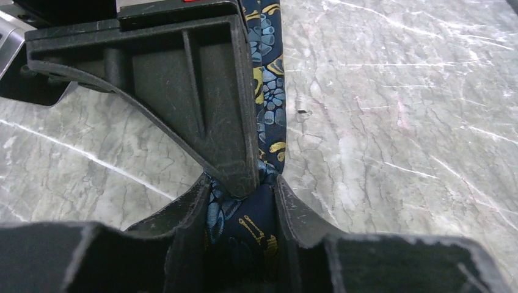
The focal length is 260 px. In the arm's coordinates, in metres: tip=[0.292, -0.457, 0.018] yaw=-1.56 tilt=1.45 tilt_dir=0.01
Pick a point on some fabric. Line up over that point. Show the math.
Fabric: at (247, 244)
Going straight down, the gripper lands at: (247, 179)
Gap right in the picture ≈ 0.003 m
Gap up in the picture ≈ -0.041 m
Picture right, in the arm's axes = (cos(yaw), sin(yaw)) = (cos(-1.56), sin(-1.56)) = (0.011, -1.000)
Picture up, in the arm's axes = (-sin(yaw), cos(yaw)) = (1.000, 0.011)
Move = gap right * picture right + gap up * picture up = 0.003 * (0.011, -1.000) + (-0.041) * (1.000, 0.011) = (-0.041, -0.003) m
Target = tip + move = (0.292, -0.457) + (-0.041, -0.003) = (0.251, -0.460) m
Length of the move = sqrt((-0.041)^2 + (-0.003)^2) = 0.041 m
Lined up to begin with (within 0.02 m)? 0.041 >= 0.02, so no
